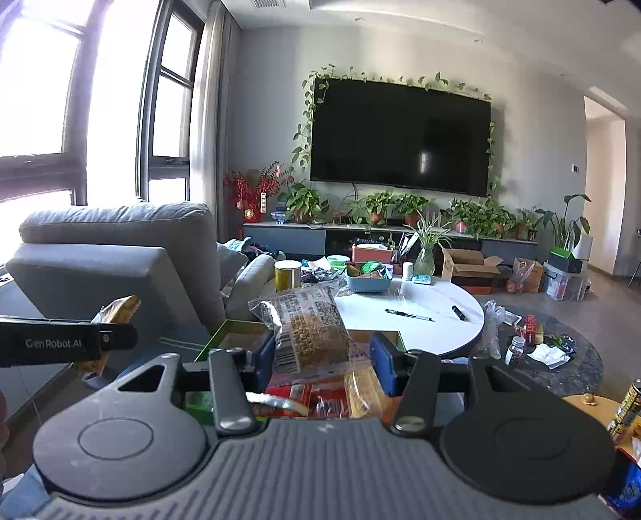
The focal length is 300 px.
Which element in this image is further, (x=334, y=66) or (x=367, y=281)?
(x=334, y=66)

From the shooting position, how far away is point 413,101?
82.16 inches

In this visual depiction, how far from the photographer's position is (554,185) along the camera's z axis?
220.3cm

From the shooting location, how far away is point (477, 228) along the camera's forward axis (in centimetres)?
219.1

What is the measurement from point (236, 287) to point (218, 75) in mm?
1994

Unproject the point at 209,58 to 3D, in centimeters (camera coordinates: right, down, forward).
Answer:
(-85.6, -157.1, 172.6)

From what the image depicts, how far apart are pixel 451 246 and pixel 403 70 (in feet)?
5.014

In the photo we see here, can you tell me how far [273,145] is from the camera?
2.262 m

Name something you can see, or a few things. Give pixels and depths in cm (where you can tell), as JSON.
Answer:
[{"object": "clear bag", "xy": [308, 331]}, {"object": "white round bench", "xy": [420, 315], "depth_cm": 81.4}]

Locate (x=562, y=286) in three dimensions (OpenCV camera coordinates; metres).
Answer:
(1.954, 0.160, 1.851)

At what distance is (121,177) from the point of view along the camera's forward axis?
135.3 cm

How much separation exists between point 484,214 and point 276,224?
66.86 inches

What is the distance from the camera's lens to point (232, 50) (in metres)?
1.935

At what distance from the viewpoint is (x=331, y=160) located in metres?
2.269

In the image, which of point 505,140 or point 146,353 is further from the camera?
point 505,140

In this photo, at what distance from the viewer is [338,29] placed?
1962 mm

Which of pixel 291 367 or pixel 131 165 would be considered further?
pixel 131 165

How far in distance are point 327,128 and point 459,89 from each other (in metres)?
1.229
